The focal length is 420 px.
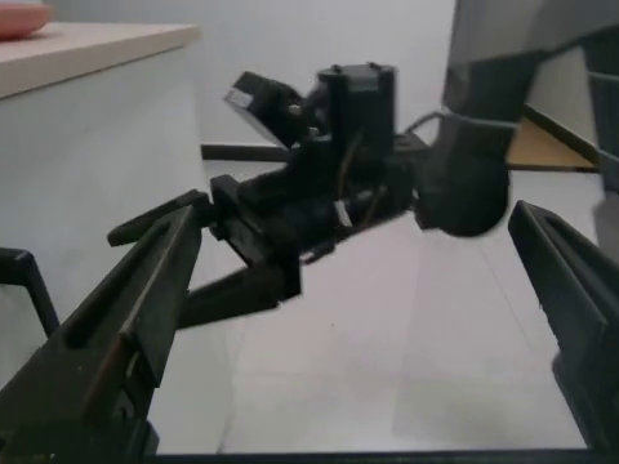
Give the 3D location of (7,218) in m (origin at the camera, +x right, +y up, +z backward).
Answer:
(-0.208, 0.009, -0.296)

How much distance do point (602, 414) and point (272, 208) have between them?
0.751 feet

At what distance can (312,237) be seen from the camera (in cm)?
29.5

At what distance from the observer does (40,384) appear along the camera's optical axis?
7.2 centimetres

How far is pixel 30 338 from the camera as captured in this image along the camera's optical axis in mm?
326

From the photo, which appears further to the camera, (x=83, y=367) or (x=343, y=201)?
(x=343, y=201)

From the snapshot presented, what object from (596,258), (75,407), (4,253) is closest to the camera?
(75,407)

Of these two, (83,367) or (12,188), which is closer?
(83,367)

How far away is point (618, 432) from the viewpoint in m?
0.081

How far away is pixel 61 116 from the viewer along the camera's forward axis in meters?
0.349

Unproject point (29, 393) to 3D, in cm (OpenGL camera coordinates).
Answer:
(-4.7, -2.7, -7.1)

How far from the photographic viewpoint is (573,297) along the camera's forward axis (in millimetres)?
94

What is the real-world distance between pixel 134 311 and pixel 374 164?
0.241 metres

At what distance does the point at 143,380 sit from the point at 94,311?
0.018 meters

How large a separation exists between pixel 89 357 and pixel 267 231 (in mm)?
205

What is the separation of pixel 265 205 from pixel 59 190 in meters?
0.187

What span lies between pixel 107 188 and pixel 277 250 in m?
0.236

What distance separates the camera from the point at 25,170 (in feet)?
1.023

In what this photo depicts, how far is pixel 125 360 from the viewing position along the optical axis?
0.083 meters

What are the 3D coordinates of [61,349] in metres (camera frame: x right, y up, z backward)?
(-0.046, -0.022, -0.079)

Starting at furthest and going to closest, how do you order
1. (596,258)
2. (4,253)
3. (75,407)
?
1. (4,253)
2. (596,258)
3. (75,407)

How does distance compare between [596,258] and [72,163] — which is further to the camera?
[72,163]

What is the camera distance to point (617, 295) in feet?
0.289
